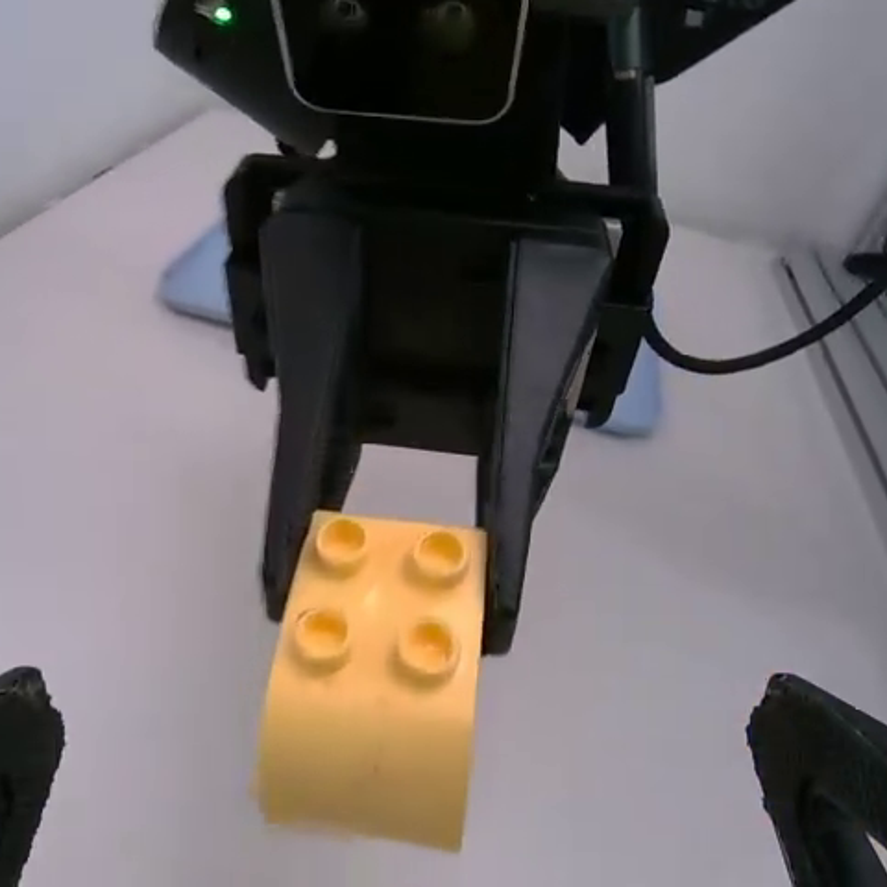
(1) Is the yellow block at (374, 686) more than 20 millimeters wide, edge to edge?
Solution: Yes
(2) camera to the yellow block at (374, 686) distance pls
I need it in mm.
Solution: 104 millimeters
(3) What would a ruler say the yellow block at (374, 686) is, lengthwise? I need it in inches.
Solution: 1.9 inches
